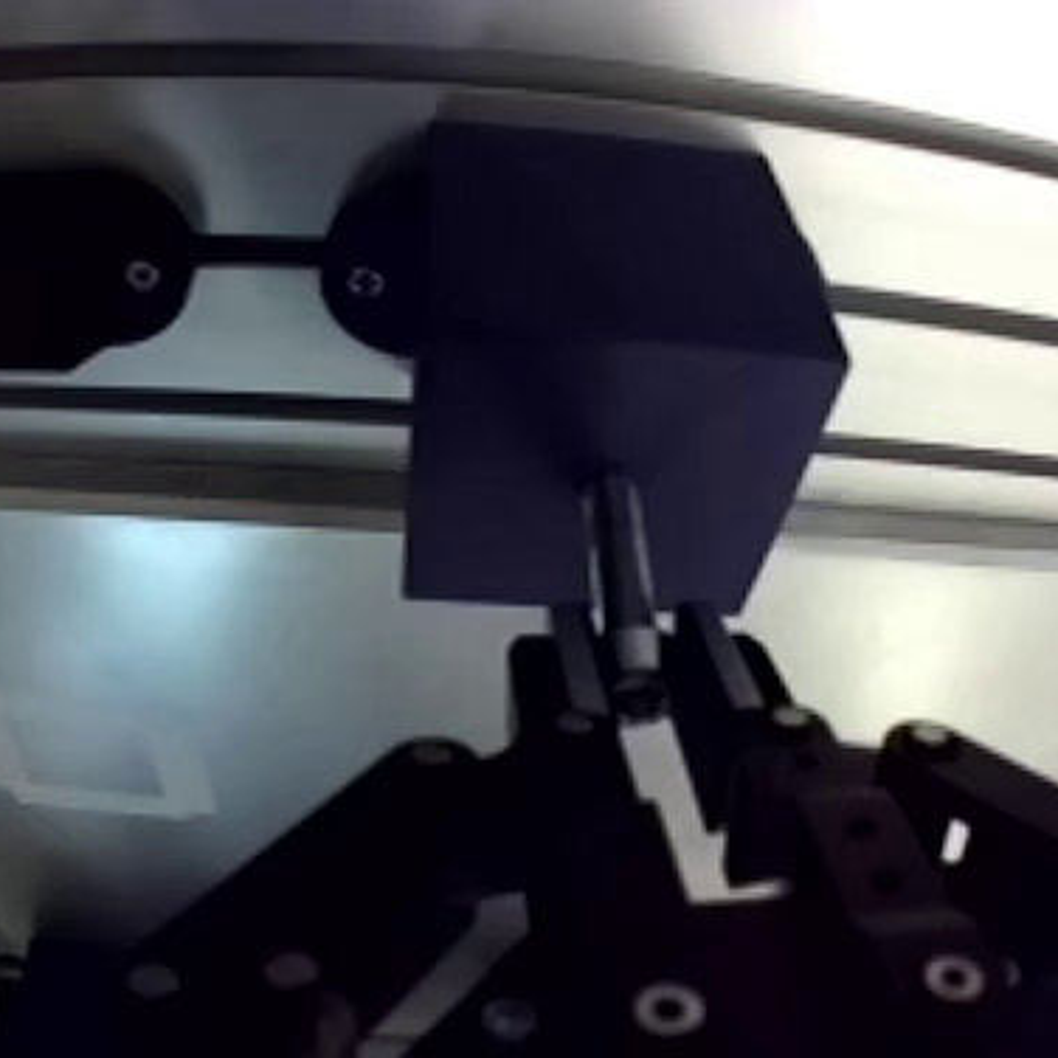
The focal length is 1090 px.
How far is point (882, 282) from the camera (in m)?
0.243
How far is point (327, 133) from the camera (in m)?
0.219
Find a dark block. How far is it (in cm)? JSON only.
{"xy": [628, 353], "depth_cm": 17.6}
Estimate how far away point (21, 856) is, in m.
0.502
